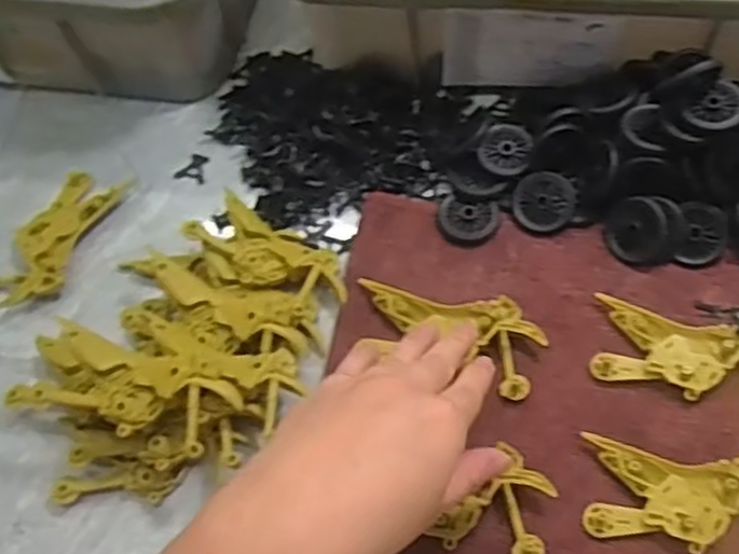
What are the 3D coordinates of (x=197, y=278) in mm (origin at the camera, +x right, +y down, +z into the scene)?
(-95, 1, 455)

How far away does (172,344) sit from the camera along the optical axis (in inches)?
16.69

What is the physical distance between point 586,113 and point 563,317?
0.412ft

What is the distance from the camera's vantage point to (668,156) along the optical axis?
430 millimetres

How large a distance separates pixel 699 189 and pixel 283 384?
25.8 centimetres

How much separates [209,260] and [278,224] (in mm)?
50

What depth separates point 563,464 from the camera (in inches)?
15.32

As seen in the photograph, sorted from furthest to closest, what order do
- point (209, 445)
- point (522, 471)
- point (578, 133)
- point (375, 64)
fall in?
point (375, 64) > point (578, 133) > point (209, 445) > point (522, 471)

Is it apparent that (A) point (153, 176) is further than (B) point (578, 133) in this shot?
Yes

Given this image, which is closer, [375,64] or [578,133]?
[578,133]

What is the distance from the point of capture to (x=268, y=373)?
1.344 feet

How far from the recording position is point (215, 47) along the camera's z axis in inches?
21.38

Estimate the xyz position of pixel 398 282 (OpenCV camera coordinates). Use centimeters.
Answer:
(1.9, 0.3, 46.1)

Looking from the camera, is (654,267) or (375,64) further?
(375,64)

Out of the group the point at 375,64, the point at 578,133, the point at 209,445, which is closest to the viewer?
the point at 209,445

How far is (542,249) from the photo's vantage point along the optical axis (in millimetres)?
457

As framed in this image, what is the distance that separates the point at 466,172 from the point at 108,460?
0.863 feet

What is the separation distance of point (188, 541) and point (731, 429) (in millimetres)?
273

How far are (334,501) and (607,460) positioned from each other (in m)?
0.17

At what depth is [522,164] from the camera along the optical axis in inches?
18.74

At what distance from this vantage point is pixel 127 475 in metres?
0.42

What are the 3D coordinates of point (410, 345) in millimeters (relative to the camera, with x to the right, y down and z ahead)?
(22, 34, 389)

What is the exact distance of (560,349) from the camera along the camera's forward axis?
0.42m
